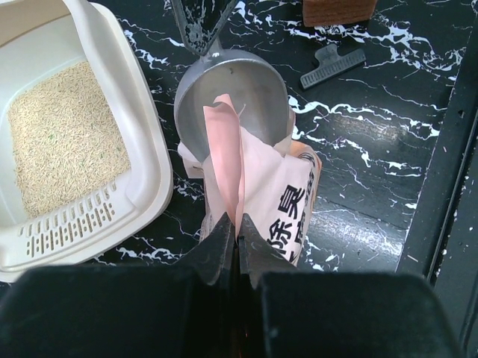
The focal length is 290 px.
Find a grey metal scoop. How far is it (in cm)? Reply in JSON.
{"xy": [237, 74], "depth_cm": 18.7}
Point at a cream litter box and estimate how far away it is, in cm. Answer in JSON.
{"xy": [48, 36], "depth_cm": 44.8}
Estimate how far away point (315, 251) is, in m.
0.38
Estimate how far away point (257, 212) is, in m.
0.17
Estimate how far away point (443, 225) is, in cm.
36.5
